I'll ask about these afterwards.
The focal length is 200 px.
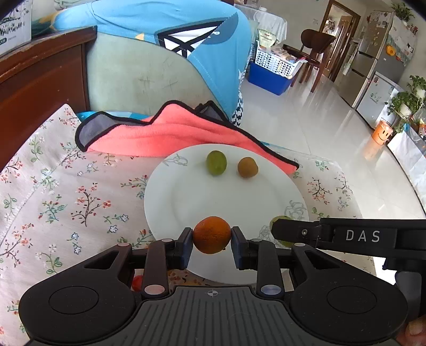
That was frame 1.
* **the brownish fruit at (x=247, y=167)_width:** 28 mm
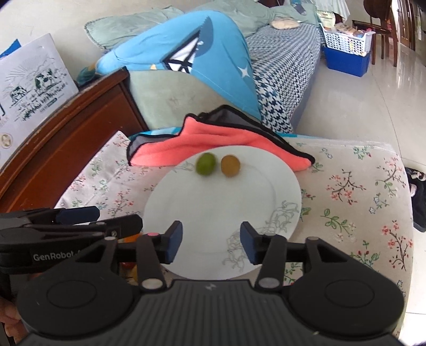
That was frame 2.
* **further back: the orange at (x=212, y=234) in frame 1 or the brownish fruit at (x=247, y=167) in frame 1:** The brownish fruit
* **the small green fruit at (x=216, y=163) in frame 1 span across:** 28 mm
